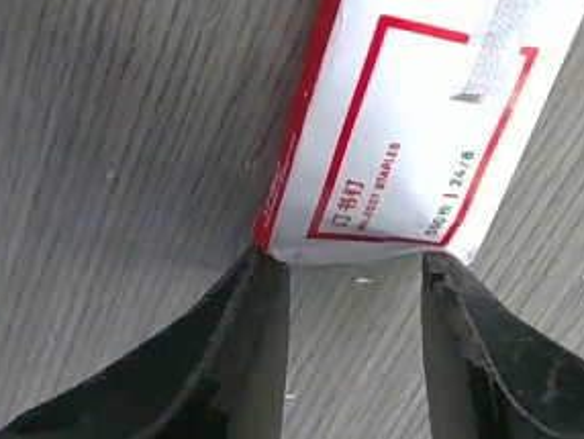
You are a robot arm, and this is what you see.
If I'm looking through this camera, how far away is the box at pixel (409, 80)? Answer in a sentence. It's roughly 122 millimetres from the lens.
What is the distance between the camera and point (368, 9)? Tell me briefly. About 114 millimetres from the camera.
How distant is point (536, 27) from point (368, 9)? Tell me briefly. Roughly 27 millimetres.
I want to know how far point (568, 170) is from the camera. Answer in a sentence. The depth is 151 millimetres.
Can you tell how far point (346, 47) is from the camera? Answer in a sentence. The camera is 118 millimetres from point (346, 47).
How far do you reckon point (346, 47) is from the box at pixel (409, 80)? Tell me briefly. 12 millimetres or so.
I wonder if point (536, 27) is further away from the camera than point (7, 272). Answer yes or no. No
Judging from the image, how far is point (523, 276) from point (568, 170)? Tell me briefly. Approximately 27 millimetres.
